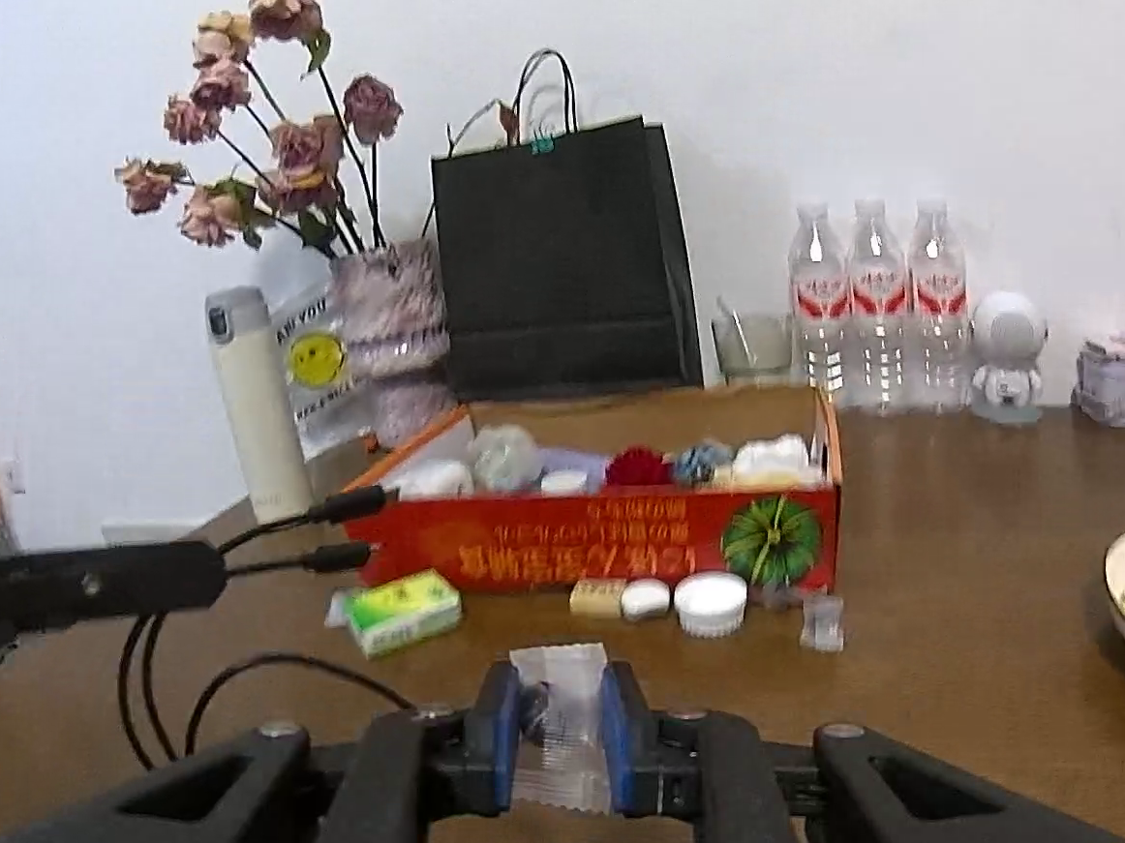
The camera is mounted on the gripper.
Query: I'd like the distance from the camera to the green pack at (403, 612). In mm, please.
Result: approximately 428 mm
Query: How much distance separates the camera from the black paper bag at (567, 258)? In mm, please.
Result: approximately 689 mm
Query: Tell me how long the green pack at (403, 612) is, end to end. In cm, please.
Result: approximately 7 cm
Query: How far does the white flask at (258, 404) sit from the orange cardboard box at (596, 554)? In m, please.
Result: approximately 0.37 m
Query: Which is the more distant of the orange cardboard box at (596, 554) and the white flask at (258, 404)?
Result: the white flask
